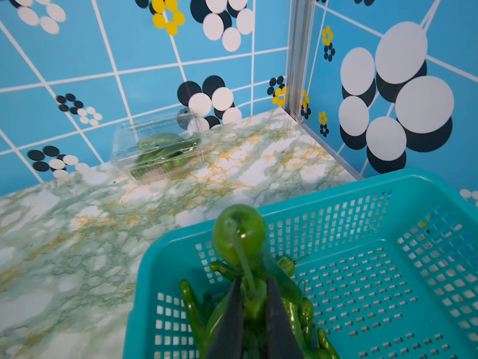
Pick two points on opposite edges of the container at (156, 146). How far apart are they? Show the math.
True size ≈ 13.9 cm
Opposite edges: (149, 118), (166, 177)
Size in the image = √((166 - 149)² + (177 - 118)²) = 61 px
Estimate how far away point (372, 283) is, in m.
0.26
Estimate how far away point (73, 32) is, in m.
0.33
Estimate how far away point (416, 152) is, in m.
0.32
